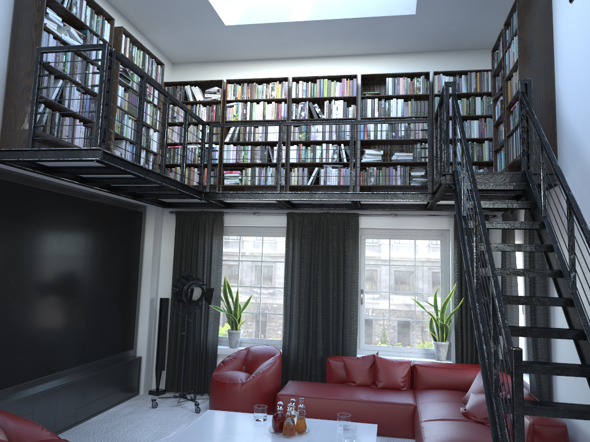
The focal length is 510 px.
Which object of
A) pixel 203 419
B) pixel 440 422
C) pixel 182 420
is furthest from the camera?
pixel 182 420

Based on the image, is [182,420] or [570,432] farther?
[182,420]

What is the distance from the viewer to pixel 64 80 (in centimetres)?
457

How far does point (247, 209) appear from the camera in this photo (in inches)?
270

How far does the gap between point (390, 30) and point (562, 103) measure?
251 centimetres

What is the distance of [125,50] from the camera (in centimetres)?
557

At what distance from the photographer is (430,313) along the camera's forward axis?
6197 mm

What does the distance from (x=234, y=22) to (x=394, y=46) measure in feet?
6.77

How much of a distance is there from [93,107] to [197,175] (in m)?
2.04

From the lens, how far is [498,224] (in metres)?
3.80

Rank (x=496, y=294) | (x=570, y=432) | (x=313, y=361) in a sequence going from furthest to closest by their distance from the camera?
1. (x=313, y=361)
2. (x=570, y=432)
3. (x=496, y=294)

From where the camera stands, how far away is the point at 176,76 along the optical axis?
288 inches

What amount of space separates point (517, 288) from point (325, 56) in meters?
3.80

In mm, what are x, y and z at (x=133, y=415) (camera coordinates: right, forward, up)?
(-1768, 5605, -2366)

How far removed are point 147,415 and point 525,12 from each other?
558cm

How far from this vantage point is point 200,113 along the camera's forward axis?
689 cm

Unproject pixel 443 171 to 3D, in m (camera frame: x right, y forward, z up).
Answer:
(1.32, 4.52, 0.26)

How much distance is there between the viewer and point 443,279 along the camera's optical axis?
640 cm

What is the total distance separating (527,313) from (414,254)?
1867mm

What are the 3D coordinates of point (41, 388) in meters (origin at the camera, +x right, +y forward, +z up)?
(-2.36, 4.75, -1.75)

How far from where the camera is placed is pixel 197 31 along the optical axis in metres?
6.31

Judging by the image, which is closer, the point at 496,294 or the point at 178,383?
the point at 496,294
